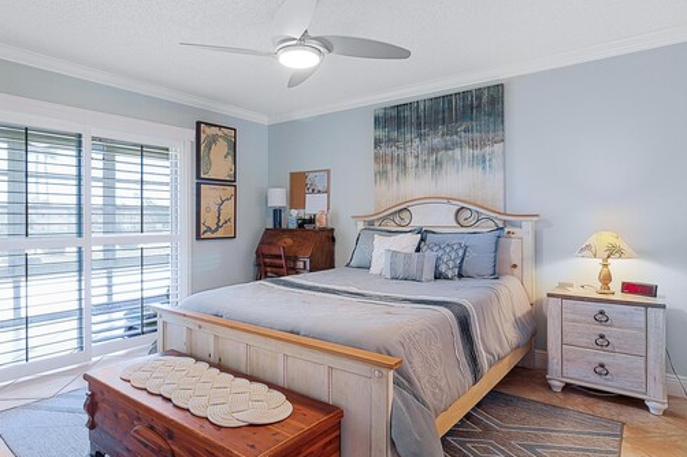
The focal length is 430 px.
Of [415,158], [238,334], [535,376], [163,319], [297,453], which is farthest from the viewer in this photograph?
[415,158]

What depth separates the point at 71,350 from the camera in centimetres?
339

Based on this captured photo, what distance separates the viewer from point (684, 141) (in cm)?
308

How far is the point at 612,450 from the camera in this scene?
233cm

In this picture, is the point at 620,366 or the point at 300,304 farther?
the point at 620,366

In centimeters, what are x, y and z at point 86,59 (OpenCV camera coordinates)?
(-206, -135, 325)

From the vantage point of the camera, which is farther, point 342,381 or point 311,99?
point 311,99

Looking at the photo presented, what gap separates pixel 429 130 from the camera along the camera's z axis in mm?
4081

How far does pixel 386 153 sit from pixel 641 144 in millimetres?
2039

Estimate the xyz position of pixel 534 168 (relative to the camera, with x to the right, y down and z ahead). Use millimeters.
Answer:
(1555, -490, 3632)

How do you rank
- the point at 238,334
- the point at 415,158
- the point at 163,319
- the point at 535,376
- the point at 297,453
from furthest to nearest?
the point at 415,158 > the point at 535,376 > the point at 163,319 > the point at 238,334 > the point at 297,453

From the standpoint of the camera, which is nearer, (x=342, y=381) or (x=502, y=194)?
(x=342, y=381)

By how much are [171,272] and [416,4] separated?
3260 millimetres

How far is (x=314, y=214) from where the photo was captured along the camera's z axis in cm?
487

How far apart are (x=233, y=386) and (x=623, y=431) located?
2233 mm

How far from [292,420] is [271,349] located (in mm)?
443

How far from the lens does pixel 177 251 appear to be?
4241mm

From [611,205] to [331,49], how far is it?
2.39 meters

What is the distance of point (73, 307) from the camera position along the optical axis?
11.1ft

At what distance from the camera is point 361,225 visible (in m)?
4.49

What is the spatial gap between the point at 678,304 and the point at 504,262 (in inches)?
44.6

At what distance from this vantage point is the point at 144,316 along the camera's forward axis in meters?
3.93

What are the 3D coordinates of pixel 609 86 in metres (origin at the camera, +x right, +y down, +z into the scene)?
(1.96, -1.05, 3.33)
